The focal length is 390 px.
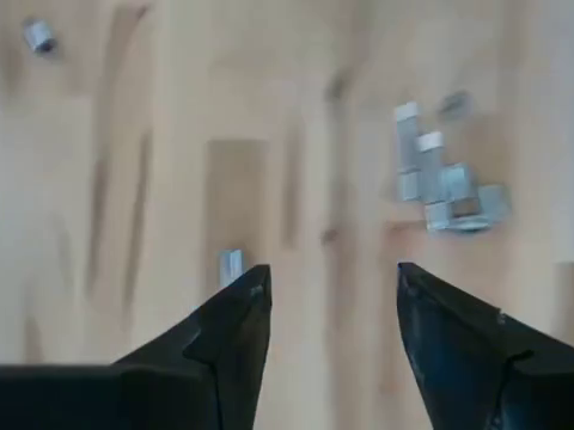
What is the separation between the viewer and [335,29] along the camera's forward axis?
0.293 metres

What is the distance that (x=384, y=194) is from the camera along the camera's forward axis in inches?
11.34

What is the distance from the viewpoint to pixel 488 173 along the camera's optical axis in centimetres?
28.2

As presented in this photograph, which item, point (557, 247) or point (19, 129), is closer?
point (557, 247)

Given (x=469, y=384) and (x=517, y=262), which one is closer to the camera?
(x=469, y=384)

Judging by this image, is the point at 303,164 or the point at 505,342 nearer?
the point at 505,342

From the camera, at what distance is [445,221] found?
0.931 ft

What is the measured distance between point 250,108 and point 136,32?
108 millimetres

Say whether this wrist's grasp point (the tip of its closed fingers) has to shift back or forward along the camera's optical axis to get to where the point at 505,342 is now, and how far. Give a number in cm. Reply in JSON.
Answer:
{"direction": "back", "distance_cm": 4.6}

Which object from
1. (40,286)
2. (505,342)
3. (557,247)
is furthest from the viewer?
(40,286)

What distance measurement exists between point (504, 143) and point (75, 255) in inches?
13.20

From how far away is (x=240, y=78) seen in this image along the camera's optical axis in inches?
11.74

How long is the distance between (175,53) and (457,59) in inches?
8.45

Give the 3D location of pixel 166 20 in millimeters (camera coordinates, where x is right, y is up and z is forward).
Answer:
(-93, 151, 303)

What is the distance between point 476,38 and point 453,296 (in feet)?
0.901

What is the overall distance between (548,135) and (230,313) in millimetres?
300

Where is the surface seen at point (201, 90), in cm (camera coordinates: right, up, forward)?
(-6.5, 9.6, 30.0)

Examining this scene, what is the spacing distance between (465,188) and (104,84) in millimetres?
287

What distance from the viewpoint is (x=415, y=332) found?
0.311 ft

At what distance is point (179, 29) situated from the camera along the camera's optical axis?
302 millimetres

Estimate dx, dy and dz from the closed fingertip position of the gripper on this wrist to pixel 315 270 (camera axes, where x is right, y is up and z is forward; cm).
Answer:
(0.7, -2.3, 18.2)

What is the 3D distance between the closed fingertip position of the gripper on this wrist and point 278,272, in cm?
18.7

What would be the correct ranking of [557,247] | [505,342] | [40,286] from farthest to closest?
[40,286] > [557,247] > [505,342]

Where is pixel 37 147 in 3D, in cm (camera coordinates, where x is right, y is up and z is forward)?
(-19.5, 5.3, 30.8)

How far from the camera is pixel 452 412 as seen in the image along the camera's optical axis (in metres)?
0.078

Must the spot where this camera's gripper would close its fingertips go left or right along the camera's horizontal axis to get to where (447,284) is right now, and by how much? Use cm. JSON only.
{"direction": "right", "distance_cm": 2.3}

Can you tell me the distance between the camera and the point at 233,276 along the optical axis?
0.970 ft
